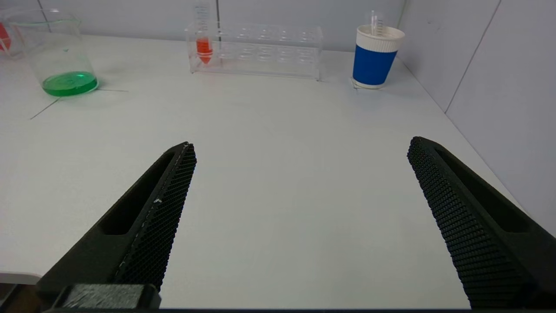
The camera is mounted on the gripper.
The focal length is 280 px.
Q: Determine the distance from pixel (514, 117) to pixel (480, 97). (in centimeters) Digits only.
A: 6.5
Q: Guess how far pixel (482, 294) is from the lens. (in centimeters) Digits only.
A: 7.8
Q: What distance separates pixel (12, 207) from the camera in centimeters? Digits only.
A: 26.1
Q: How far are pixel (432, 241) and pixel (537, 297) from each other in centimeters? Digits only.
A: 21.7
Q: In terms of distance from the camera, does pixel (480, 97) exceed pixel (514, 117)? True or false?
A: True
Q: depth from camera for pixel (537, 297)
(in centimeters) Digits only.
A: 6.3
